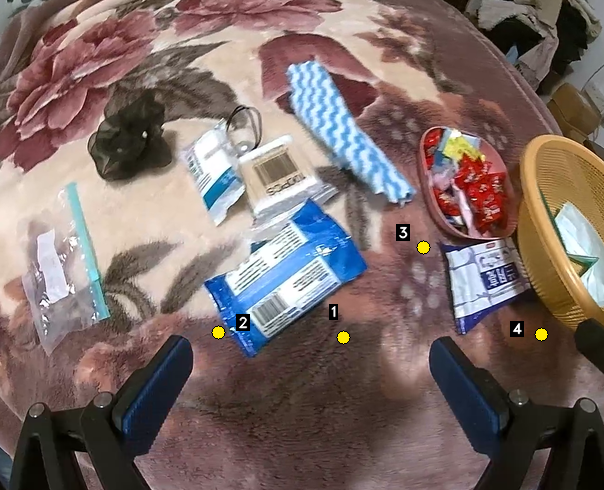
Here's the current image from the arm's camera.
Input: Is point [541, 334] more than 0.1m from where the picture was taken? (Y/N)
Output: Y.
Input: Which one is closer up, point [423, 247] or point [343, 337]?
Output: point [343, 337]
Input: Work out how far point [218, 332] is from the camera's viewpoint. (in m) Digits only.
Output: 0.237
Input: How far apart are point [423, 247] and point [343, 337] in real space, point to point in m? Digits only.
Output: 0.121
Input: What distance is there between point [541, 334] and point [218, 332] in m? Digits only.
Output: 0.345
